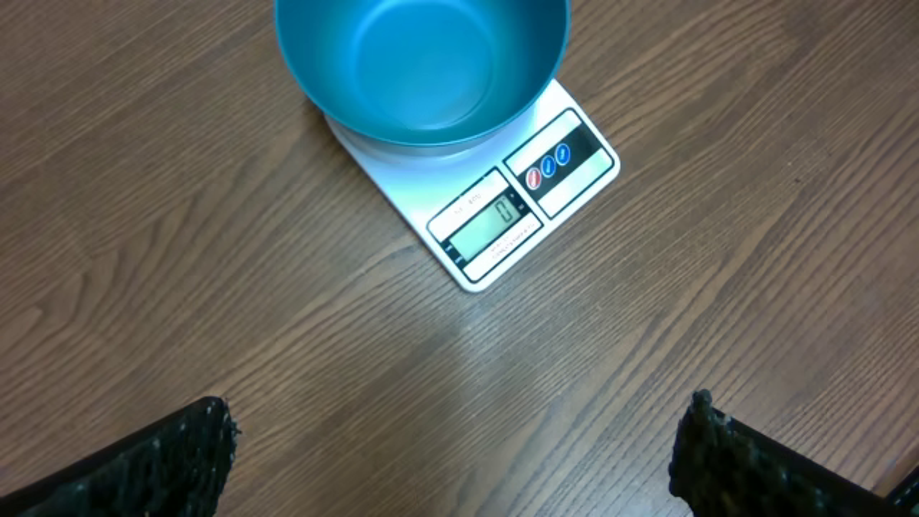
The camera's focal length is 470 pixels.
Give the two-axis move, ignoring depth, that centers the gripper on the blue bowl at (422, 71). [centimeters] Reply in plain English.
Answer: It needs 2.7 centimeters to the left and 4.8 centimeters up.
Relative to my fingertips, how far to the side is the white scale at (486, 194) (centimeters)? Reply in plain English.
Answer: Close to 1.7 centimeters to the right.
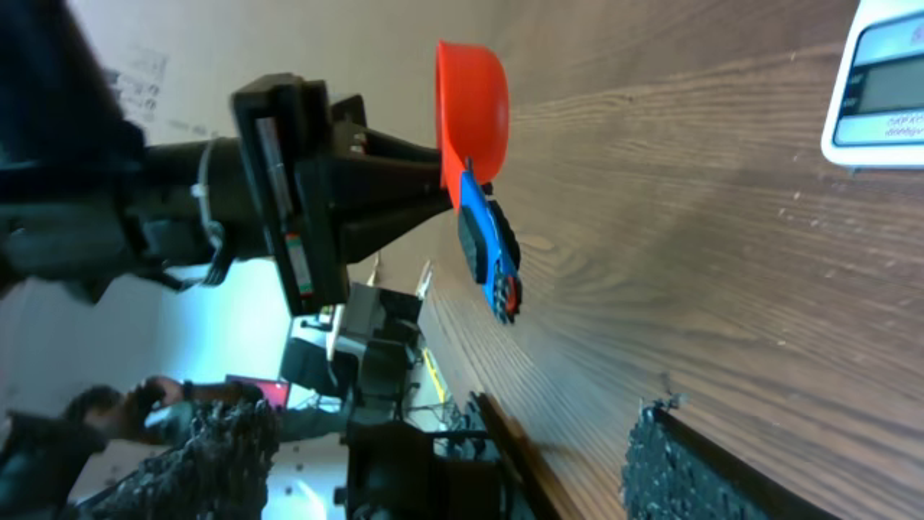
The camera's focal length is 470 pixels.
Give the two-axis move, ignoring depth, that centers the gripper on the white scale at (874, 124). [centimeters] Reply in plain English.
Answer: It needs 18.7 centimeters to the right and 3.9 centimeters up.
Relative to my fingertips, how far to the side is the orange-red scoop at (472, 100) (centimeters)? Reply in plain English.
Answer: Close to 0.5 centimeters to the right.
